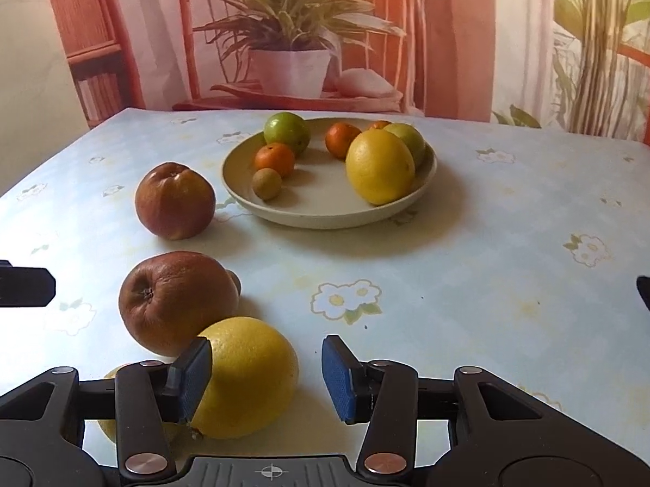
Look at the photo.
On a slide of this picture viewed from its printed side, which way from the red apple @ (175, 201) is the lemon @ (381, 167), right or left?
right
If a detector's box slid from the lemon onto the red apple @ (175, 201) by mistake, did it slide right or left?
left
